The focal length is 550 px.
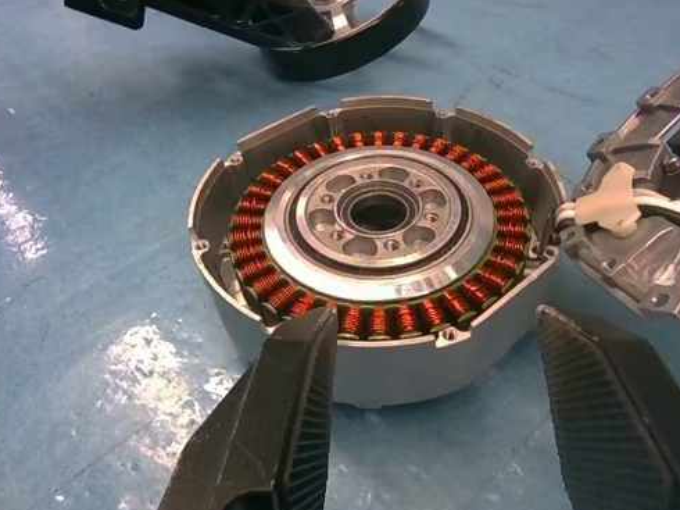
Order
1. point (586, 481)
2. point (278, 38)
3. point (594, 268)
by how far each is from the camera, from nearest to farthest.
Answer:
point (586, 481) → point (594, 268) → point (278, 38)

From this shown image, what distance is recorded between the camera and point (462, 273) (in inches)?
5.16

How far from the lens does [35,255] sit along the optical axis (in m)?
0.194

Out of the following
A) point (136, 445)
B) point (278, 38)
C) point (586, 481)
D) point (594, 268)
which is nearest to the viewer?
point (586, 481)

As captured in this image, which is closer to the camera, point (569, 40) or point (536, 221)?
point (536, 221)

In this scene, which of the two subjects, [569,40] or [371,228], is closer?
[371,228]

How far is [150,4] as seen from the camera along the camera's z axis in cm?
22.4

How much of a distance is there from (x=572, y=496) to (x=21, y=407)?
5.47 inches

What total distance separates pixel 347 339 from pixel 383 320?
1.0 cm

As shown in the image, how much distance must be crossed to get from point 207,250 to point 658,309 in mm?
100

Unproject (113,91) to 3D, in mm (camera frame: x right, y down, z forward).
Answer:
(-109, -79, 272)

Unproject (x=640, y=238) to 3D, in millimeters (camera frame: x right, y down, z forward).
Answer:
(62, -3, 109)

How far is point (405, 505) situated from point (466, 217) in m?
0.073

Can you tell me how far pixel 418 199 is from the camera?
14.9 cm

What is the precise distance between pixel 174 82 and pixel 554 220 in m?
0.206

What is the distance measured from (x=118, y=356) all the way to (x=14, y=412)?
0.029m

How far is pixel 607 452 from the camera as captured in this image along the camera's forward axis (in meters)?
0.073

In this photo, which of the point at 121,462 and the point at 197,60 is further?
the point at 197,60

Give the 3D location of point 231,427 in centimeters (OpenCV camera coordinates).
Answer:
(-1.4, 2.2, 6.9)

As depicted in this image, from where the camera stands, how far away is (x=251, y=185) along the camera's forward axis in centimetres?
16.3

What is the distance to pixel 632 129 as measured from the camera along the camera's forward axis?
141 mm

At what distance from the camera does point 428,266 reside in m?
0.133

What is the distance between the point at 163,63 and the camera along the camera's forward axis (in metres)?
0.287
